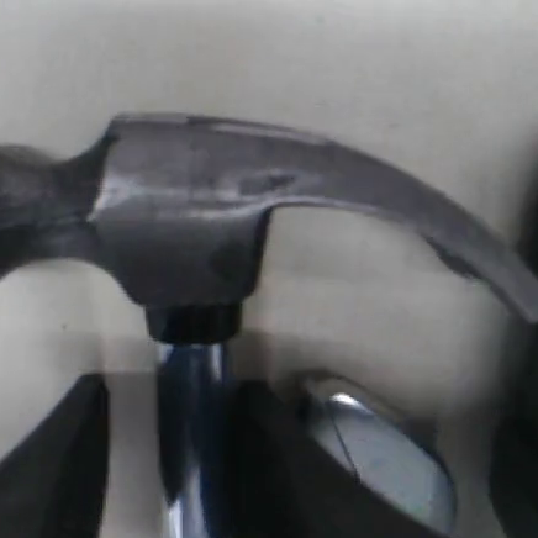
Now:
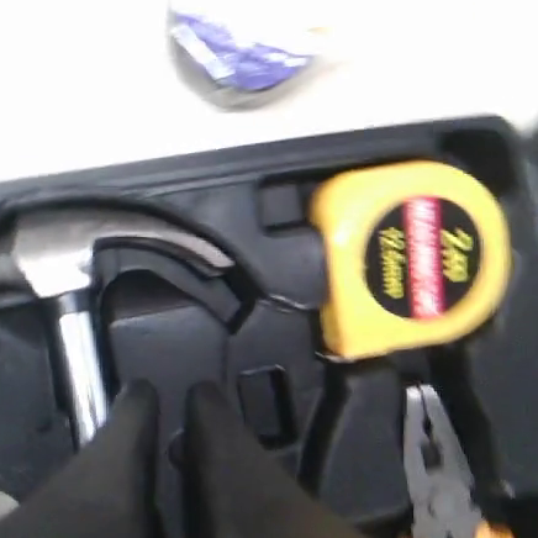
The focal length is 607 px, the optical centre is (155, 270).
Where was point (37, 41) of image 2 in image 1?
out of view
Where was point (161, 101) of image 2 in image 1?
out of view
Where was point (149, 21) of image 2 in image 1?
out of view
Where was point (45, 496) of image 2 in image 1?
on the gripper
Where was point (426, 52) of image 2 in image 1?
out of view
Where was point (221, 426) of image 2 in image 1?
on the gripper
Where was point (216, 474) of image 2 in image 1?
on the gripper
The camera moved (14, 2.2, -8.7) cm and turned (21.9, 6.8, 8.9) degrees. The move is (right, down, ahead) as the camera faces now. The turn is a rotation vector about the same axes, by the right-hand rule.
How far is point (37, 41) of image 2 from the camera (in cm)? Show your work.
In image 1: out of view, so can't triangulate
Depth ≈ 19.8 cm
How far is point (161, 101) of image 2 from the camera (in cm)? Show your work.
In image 1: out of view, so can't triangulate
Depth ≈ 20.4 cm
